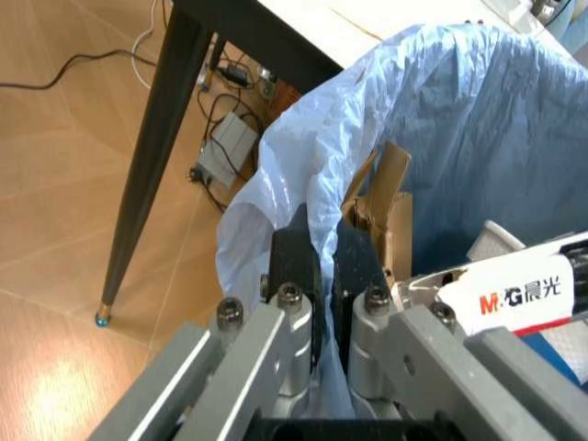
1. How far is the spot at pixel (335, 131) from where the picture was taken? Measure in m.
Close to 0.123 m.
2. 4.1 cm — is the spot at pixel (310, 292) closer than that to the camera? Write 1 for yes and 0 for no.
0
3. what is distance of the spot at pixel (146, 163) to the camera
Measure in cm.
43.0 cm, roughly.
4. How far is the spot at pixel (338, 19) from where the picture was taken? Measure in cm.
26.8 cm from the camera.
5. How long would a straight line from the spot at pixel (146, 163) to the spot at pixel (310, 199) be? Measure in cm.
It's about 38.8 cm.
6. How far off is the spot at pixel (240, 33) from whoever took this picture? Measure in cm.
Somewhere near 24.8 cm.
